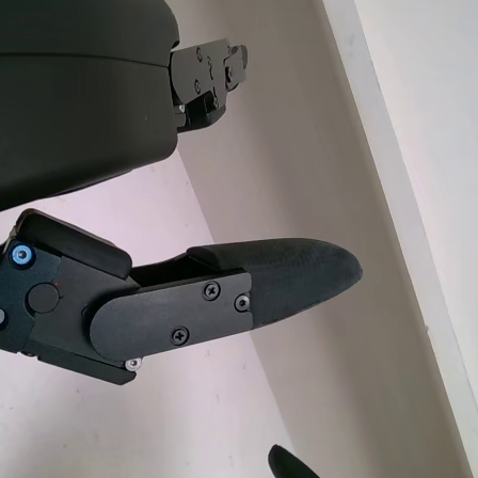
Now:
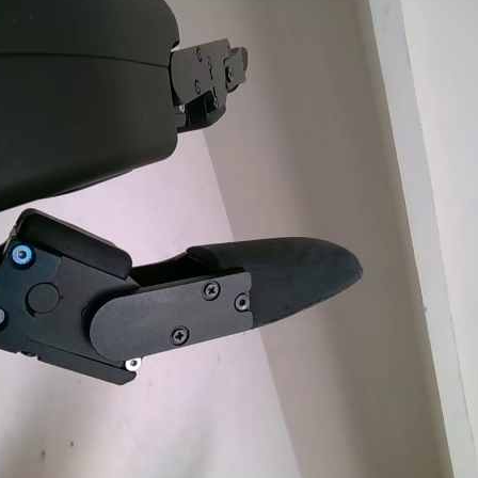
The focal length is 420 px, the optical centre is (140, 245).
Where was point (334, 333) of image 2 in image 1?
[336, 351]
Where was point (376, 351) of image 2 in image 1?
[380, 366]
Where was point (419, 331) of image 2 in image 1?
[421, 341]
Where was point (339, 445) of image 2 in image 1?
[357, 467]
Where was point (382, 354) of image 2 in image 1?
[387, 369]
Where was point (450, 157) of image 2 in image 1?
[425, 165]
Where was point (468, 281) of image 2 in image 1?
[462, 286]
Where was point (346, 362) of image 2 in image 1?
[352, 379]
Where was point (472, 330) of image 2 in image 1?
[474, 336]
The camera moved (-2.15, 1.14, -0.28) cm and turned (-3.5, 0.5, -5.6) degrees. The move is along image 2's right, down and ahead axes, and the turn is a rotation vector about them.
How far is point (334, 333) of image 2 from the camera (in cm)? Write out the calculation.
In image 1: (336, 351)
Lens distortion: small
Corrected for the turn = (336, 351) rotated by (3.5, -0.5, 5.6) degrees = (319, 342)
Disparity in x = 319 - 334 = -15 px
Pixels from centre = 319 - 140 = 179 px
Depth = (focal length × move right - pixels from centre × move ahead) / disparity = (420 × (-2.15) - 179 × (-0.28)) / (-15) = (-903 - (-50.12)) / (-15) = -852.88 / (-15) = 56.9 cm
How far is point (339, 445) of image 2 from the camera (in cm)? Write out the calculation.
In image 1: (357, 467)
Lens distortion: small
Corrected for the turn = (357, 467) rotated by (3.5, -0.5, 5.6) degrees = (325, 453)
Disparity in x = 325 - 339 = -14 px
Pixels from centre = 325 - 140 = 185 px
Depth = (focal length × move right - pixels from centre × move ahead) / disparity = (420 × (-2.15) - 185 × (-0.28)) / (-14) = (-903 - (-51.8)) / (-14) = -851.2 / (-14) = 60.8 cm
